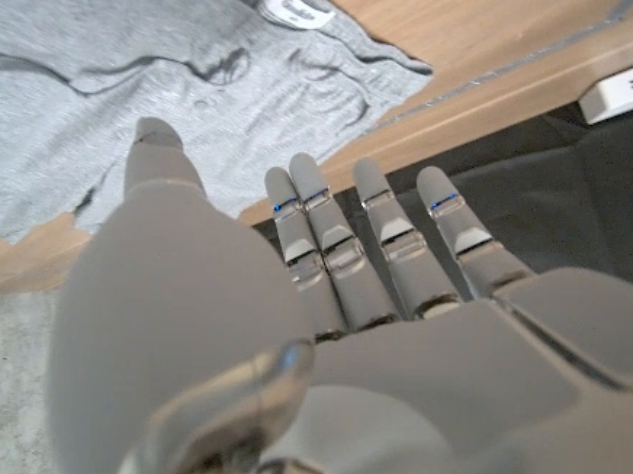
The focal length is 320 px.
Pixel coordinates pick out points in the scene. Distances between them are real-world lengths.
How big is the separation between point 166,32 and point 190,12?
0.87 inches

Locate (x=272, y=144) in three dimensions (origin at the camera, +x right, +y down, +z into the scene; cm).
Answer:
(-5.6, -10.5, 39.7)

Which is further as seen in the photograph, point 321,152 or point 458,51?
point 321,152

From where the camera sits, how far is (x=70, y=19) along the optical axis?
18.0 cm

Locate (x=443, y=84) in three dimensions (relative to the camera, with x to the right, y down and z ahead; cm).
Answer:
(15.1, -16.8, 41.0)

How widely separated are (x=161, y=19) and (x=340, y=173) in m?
0.456

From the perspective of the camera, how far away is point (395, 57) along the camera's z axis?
0.320 metres

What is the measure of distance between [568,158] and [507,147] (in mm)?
96

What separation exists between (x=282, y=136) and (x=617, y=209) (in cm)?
58.8

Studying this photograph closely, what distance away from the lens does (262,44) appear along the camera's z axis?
0.247 m

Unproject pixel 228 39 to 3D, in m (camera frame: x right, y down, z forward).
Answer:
(-0.064, -0.130, 0.232)

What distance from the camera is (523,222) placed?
63.6cm

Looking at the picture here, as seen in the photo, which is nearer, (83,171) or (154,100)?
(154,100)

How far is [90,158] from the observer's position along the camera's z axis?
31.2 centimetres

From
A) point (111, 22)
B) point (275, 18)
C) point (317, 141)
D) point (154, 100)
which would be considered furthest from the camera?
point (317, 141)

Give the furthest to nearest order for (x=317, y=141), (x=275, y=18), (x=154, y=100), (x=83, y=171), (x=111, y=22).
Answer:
(x=317, y=141), (x=83, y=171), (x=154, y=100), (x=275, y=18), (x=111, y=22)

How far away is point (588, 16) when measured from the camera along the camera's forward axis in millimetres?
365

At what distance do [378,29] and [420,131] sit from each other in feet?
0.930

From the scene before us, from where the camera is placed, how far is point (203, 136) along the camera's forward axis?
335mm

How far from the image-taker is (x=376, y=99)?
0.383 meters

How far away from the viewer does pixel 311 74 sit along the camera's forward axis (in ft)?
0.984

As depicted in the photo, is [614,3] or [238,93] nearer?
[238,93]

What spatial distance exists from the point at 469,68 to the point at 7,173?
49.8 centimetres
